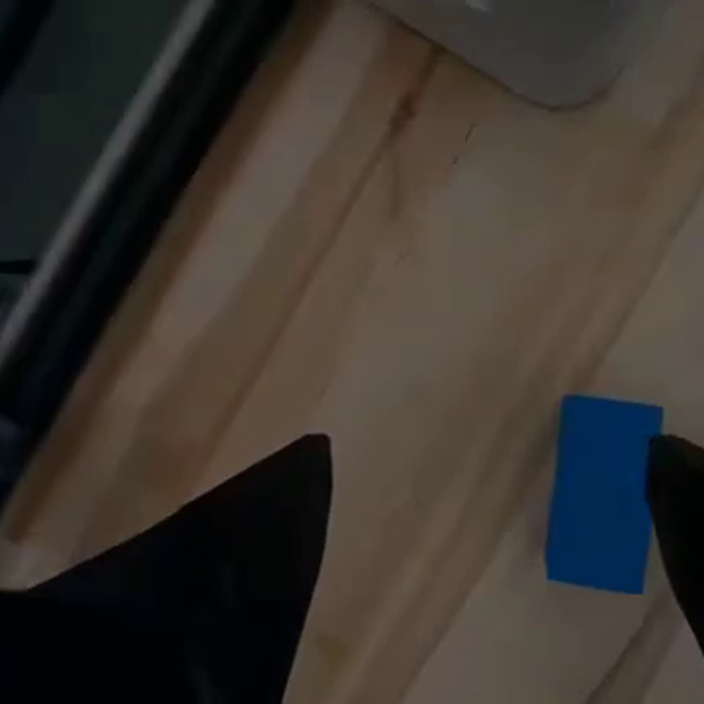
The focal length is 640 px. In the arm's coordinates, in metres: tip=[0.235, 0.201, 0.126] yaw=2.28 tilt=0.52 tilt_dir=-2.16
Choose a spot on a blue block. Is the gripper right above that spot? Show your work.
Blue block: pixel (605, 489)
Going straight down, the gripper lands at: (521, 461)
Gap right in the picture ≈ 0.028 m
Gap up in the picture ≈ -0.009 m
Picture right, in the arm's axes = (cos(yaw), sin(yaw)) = (cos(2.28), sin(2.28)) = (-0.651, 0.759)
Picture up, in the arm's axes = (-sin(yaw), cos(yaw)) = (-0.759, -0.651)
Move = gap right × picture right + gap up × picture up = 0.028 × (-0.651, 0.759) + (-0.009) × (-0.759, -0.651) = (-0.011, 0.027) m
Target = tip + move = (0.235, 0.201) + (-0.011, 0.027) = (0.224, 0.228) m
Length of the move = √((-0.011)² + 0.027²) = 0.029 m
Lined up (within 0.02 m)? 0.029 ≥ 0.02, so no
